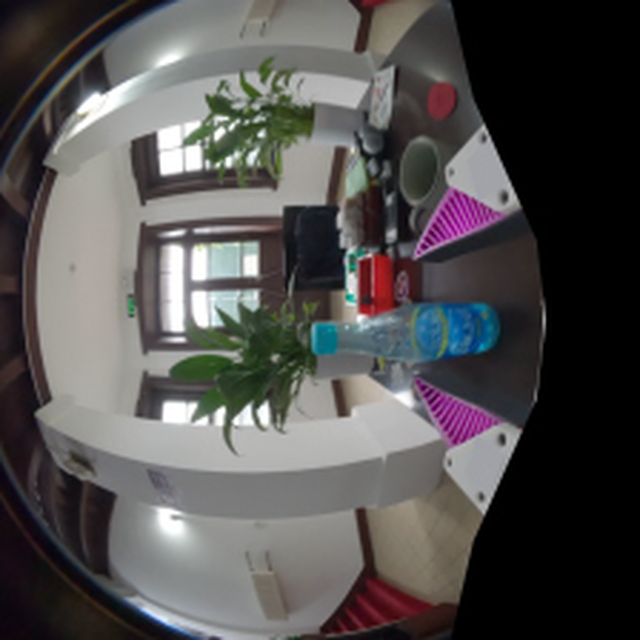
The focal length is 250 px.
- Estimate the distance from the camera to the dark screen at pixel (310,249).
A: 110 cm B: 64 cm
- A
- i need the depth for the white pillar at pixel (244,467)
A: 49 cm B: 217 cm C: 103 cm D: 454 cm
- C
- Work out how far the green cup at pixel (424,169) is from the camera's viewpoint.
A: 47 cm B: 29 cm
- B
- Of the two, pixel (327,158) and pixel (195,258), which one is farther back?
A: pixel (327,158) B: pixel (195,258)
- B
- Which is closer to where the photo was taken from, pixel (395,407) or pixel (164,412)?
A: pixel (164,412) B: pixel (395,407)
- B
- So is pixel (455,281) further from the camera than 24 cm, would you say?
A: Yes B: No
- A
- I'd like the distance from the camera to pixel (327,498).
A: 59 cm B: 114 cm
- B
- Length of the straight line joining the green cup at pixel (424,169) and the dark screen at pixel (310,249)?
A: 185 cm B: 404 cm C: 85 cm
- C
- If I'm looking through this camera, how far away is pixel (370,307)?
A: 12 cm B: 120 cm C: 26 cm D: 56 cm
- D
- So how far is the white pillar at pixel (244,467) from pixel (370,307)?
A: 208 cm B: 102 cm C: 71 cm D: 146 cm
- B
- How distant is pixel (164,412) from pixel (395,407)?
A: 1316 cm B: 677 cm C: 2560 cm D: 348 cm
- D
